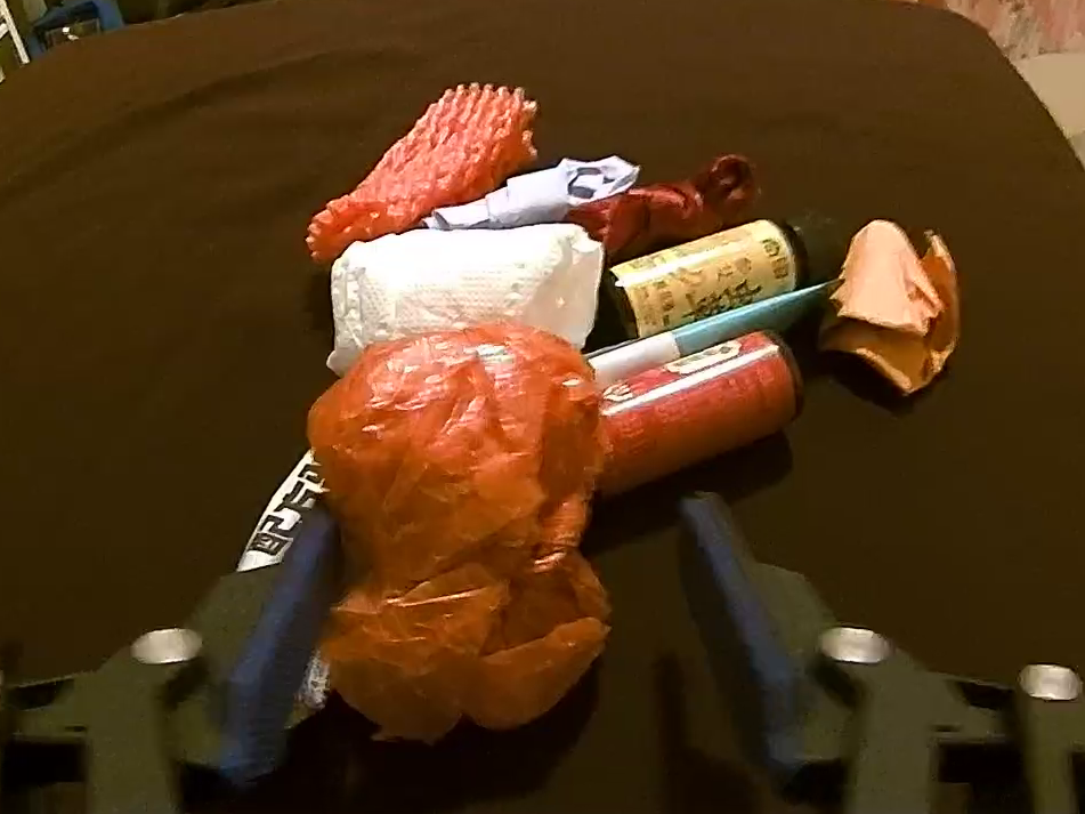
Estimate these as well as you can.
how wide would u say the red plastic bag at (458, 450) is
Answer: Looks like 38 mm.
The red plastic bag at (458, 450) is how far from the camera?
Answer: It's roughly 103 mm from the lens.
